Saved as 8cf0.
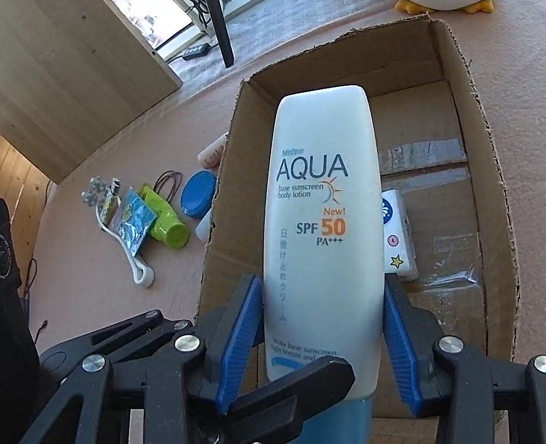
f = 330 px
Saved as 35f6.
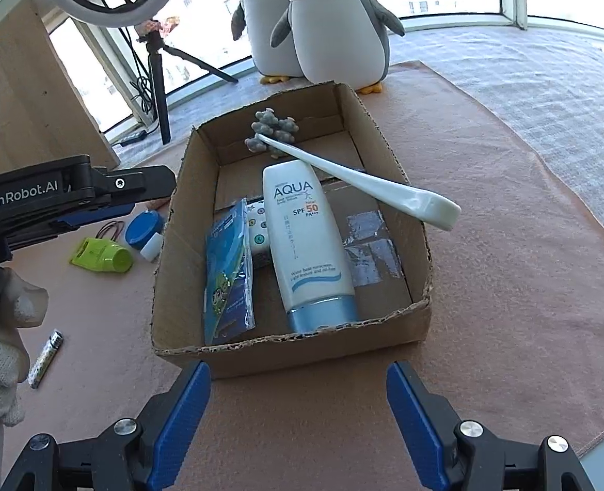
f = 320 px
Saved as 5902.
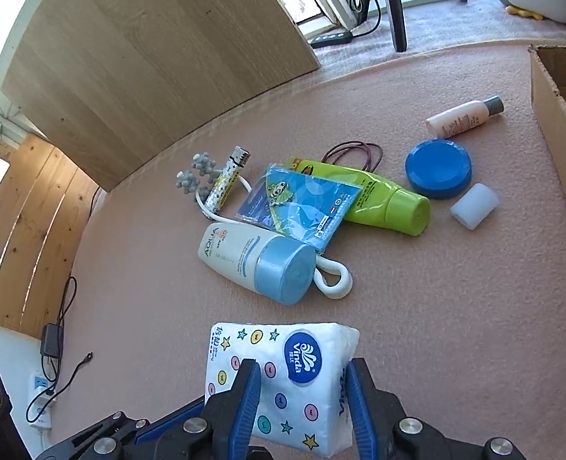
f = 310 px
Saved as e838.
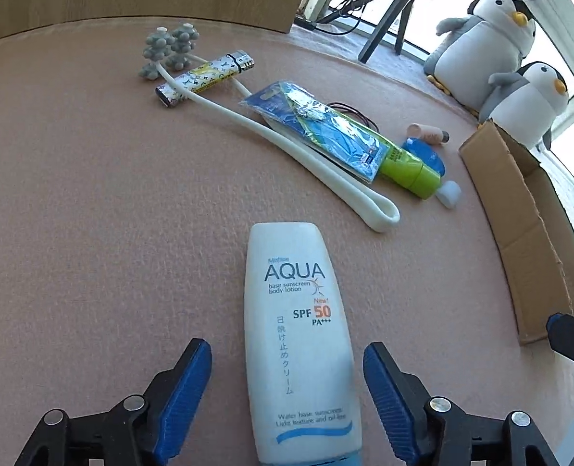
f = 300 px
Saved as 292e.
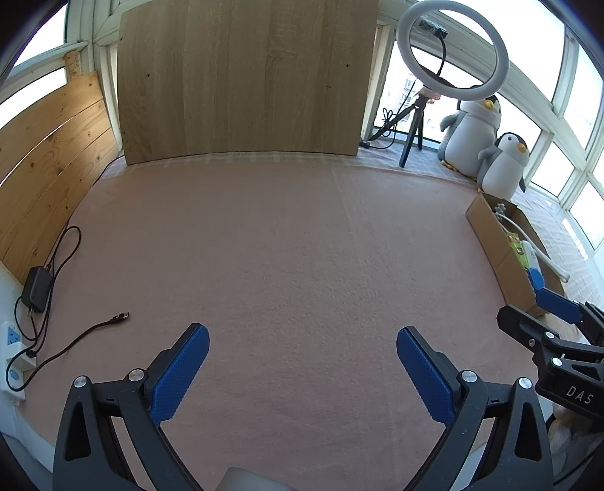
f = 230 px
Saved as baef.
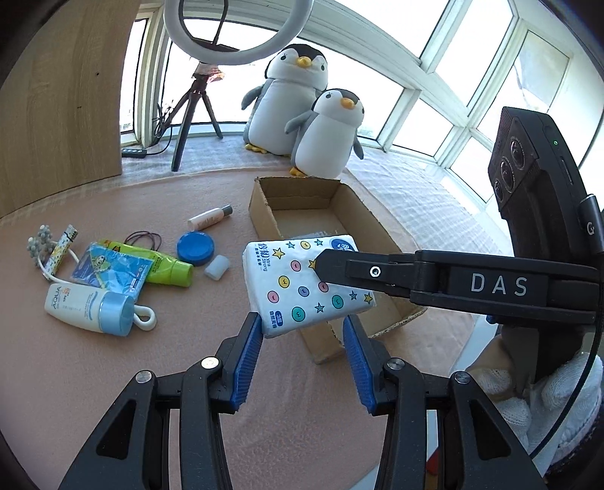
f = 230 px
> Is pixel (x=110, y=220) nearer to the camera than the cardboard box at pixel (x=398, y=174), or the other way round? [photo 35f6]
the cardboard box at pixel (x=398, y=174)
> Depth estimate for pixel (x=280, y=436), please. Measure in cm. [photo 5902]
about 10.3 cm
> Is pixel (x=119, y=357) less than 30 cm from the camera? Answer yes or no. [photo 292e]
yes
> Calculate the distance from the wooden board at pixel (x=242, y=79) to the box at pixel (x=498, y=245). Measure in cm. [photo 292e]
about 56.7 cm
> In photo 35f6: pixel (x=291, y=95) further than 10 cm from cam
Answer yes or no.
yes
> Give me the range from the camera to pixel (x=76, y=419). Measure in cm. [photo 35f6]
about 21.9 cm
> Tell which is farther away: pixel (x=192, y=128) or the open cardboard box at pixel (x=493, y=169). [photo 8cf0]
pixel (x=192, y=128)
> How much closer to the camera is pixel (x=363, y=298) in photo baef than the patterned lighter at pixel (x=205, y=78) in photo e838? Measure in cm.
6.8 cm
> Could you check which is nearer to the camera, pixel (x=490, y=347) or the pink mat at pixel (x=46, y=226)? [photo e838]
the pink mat at pixel (x=46, y=226)
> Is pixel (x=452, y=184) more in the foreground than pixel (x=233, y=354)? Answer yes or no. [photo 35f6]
no
